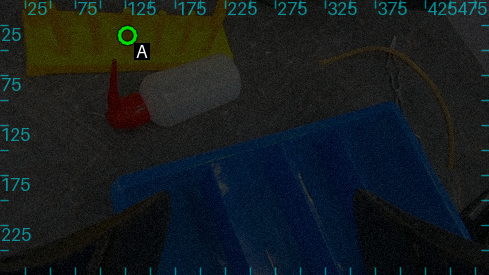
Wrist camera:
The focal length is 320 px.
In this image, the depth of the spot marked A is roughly 0.340 metres.
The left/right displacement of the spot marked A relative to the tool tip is 0.145 metres left.
